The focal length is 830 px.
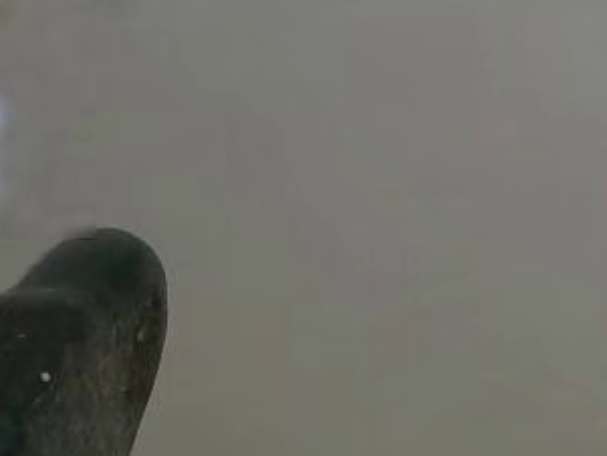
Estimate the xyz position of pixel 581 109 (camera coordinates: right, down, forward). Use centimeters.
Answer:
(19.2, -8.1, 55.3)

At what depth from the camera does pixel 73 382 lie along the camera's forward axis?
7.3 cm

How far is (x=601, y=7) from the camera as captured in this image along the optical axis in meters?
0.517

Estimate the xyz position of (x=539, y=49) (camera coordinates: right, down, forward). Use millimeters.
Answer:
(159, -120, 540)

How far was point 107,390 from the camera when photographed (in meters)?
0.084

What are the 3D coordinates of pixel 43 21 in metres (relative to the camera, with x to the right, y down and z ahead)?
(-0.188, -0.151, 0.613)

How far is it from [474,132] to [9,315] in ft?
1.729

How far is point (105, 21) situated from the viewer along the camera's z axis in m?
0.602

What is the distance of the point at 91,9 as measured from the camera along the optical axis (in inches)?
23.63

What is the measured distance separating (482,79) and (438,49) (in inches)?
1.46

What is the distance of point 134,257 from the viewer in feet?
0.321

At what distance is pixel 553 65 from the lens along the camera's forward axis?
0.542m

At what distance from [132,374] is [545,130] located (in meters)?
0.516

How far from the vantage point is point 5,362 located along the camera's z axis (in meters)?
0.071

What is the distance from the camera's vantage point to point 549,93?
55.2 cm
